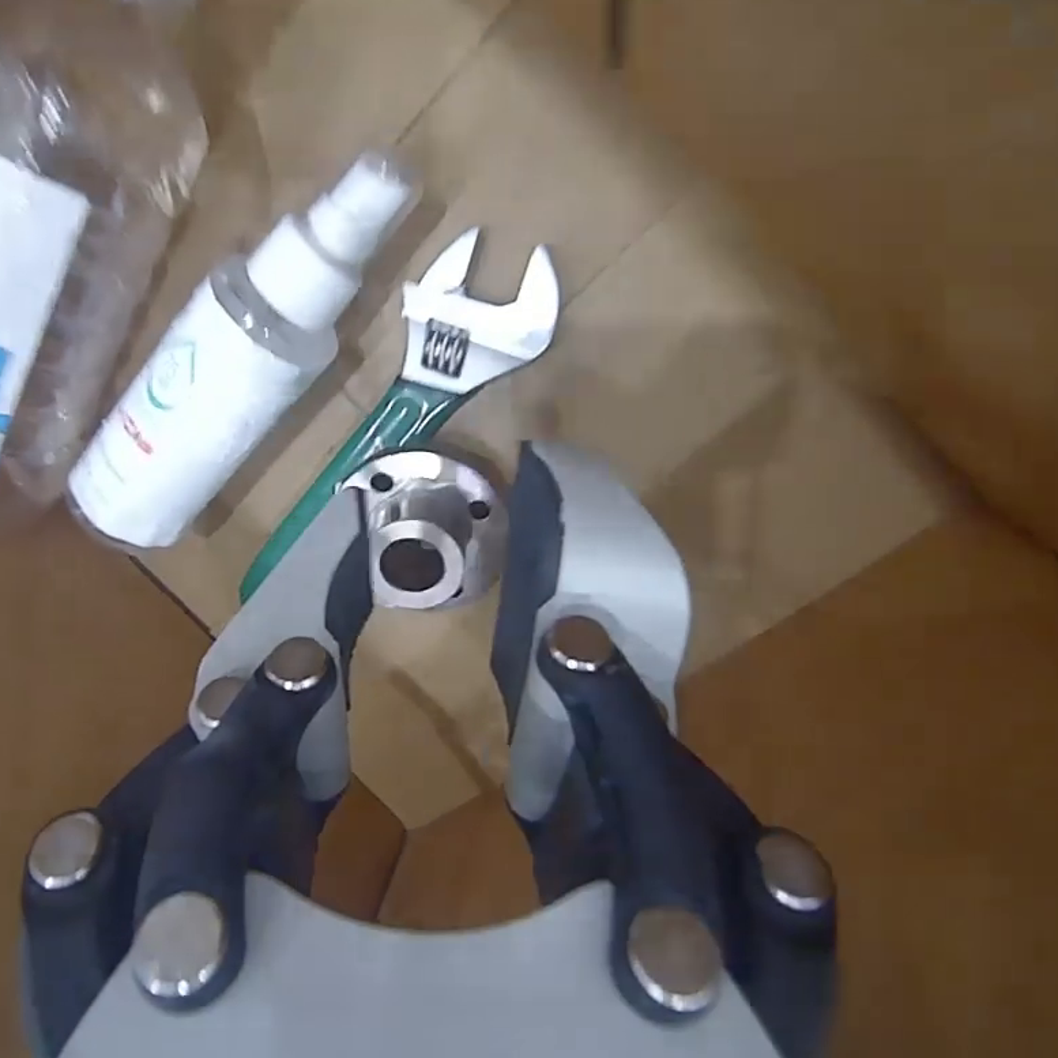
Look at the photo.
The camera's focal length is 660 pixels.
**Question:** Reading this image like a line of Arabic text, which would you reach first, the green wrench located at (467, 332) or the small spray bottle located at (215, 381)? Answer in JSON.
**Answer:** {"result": "the green wrench"}

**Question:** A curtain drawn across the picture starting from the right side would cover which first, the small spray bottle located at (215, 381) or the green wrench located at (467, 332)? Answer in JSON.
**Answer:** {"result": "the green wrench"}

